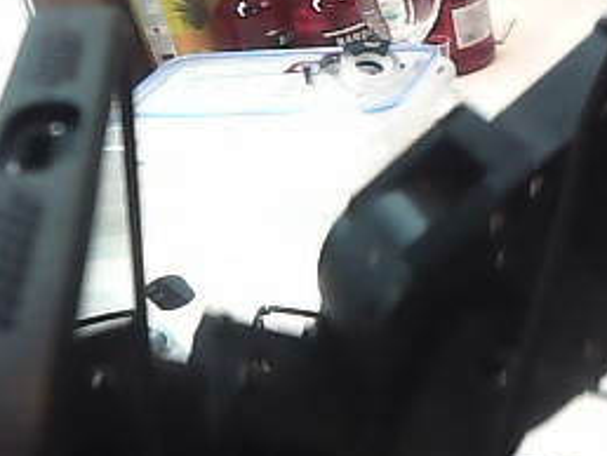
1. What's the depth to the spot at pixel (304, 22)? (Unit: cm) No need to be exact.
approximately 106 centimeters
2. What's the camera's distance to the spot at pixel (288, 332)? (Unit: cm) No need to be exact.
approximately 28 centimeters
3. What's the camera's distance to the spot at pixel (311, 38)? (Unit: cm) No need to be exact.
approximately 106 centimeters
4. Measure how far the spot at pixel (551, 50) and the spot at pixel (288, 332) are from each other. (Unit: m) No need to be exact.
approximately 0.94 meters
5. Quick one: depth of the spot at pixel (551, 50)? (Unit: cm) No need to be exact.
approximately 115 centimeters
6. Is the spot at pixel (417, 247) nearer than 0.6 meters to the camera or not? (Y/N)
Y
